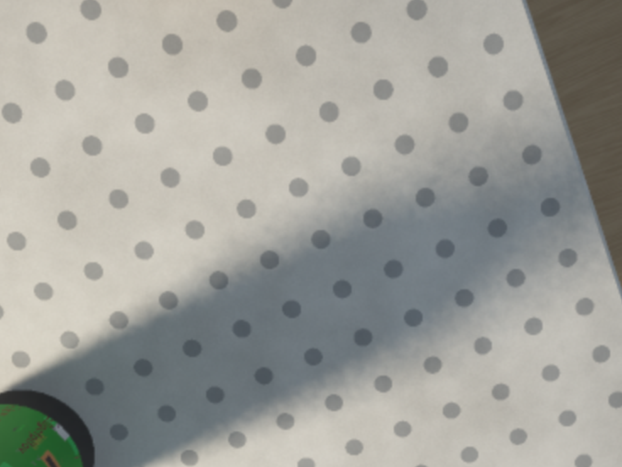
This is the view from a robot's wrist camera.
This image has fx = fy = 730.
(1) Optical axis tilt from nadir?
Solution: 12 deg
